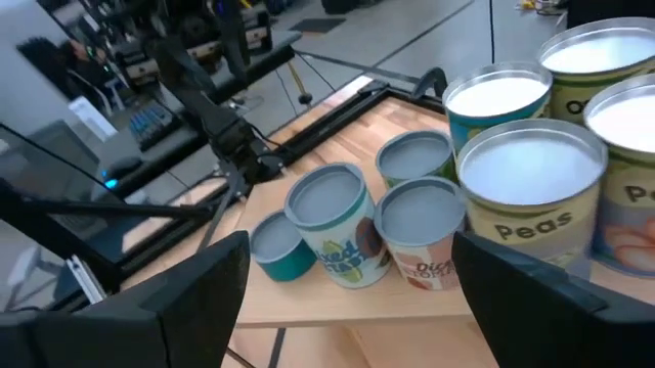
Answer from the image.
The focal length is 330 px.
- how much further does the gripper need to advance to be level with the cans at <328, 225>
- Roughly 0.11 m
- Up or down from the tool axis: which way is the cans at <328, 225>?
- Down
